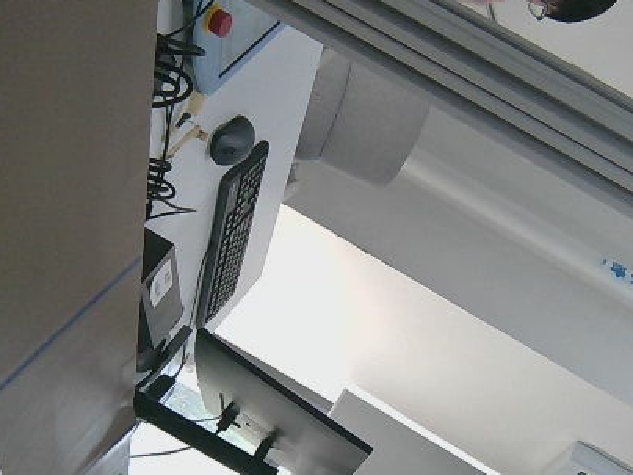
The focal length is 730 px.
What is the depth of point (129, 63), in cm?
58.2
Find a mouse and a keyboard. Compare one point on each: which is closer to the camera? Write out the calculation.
Mouse: at (231, 143), depth ≈ 110.7 cm
Keyboard: at (242, 182), depth ≈ 126.4 cm
Depths: 110.7 < 126.4
Closer: mouse
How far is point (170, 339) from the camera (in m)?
1.313
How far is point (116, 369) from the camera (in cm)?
94.3
